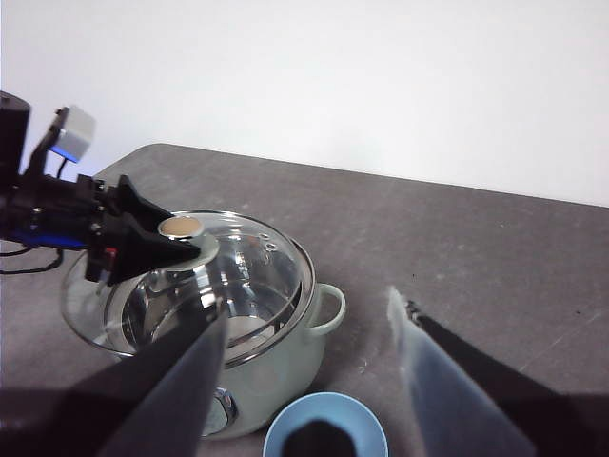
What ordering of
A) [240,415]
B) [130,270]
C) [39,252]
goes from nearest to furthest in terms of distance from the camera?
[130,270] < [240,415] < [39,252]

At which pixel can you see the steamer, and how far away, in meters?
(285, 358), 0.434 meters

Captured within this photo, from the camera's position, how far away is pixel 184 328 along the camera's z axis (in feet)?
0.343

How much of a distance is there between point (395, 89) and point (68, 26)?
77.8 cm

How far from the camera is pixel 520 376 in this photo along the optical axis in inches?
3.38

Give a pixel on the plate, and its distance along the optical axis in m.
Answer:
[326, 404], 0.456 m

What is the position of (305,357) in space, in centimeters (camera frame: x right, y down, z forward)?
(-0.7, 14.1, 46.3)

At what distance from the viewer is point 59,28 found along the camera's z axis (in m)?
1.014

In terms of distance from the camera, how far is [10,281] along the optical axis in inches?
28.58

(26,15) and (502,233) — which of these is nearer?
(502,233)

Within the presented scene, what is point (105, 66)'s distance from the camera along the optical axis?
103.2cm

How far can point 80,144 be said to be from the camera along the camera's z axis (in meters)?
0.373

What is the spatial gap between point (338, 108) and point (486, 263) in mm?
418

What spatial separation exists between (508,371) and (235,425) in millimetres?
405

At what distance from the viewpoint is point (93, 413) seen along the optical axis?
62mm

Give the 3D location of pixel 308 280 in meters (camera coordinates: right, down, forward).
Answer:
(-0.004, 0.059, 0.477)

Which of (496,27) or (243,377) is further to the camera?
(496,27)

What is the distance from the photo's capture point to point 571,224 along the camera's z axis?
0.734 metres

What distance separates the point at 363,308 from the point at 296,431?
217 millimetres
